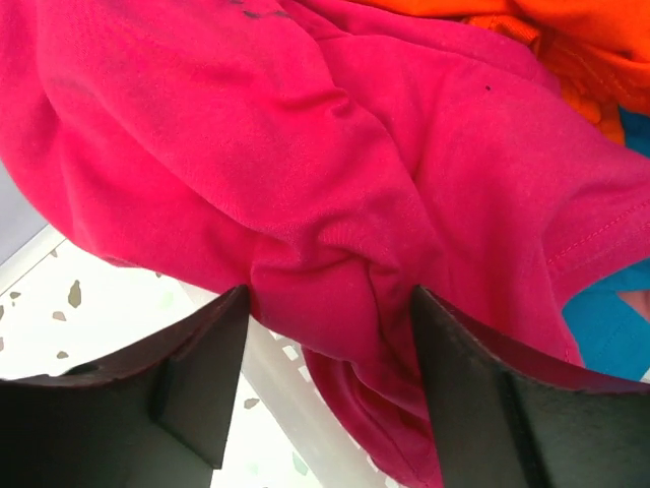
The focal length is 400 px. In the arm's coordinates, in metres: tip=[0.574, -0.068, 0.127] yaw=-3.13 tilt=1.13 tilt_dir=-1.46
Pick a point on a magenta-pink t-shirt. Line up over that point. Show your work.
Magenta-pink t-shirt: pixel (335, 153)
Going straight down, the gripper lands at: (329, 298)
Error right in the picture ~ 0.007 m
Error up in the picture ~ 0.049 m
Picture right, in the arm's axes = (cos(yaw), sin(yaw)) = (cos(-3.13), sin(-3.13)) = (-1.000, -0.012)
Picture up, in the arm's axes = (-sin(yaw), cos(yaw)) = (0.012, -1.000)
Move = error right * picture right + error up * picture up = 0.007 * (-1.000, -0.012) + 0.049 * (0.012, -1.000) = (-0.006, -0.049) m
Target = tip + move = (0.574, -0.068) + (-0.006, -0.049) = (0.568, -0.117) m
Length of the move = sqrt((-0.006)**2 + (-0.049)**2) = 0.049 m
Lined up before the move (within 0.02 m)? 0.049 >= 0.02, so no
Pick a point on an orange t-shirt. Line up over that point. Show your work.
Orange t-shirt: pixel (569, 42)
Going straight down, the gripper lands at: (329, 298)
Error right in the picture ~ 0.104 m
Error up in the picture ~ 0.112 m
Picture right, in the arm's axes = (cos(yaw), sin(yaw)) = (cos(-3.13), sin(-3.13)) = (-1.000, -0.012)
Picture up, in the arm's axes = (-sin(yaw), cos(yaw)) = (0.012, -1.000)
Move = error right * picture right + error up * picture up = 0.104 * (-1.000, -0.012) + 0.112 * (0.012, -1.000) = (-0.103, -0.113) m
Target = tip + move = (0.574, -0.068) + (-0.103, -0.113) = (0.471, -0.181) m
Length of the move = sqrt((-0.103)**2 + (-0.113)**2) = 0.153 m
Lined up before the move (within 0.02 m)? 0.153 >= 0.02, so no
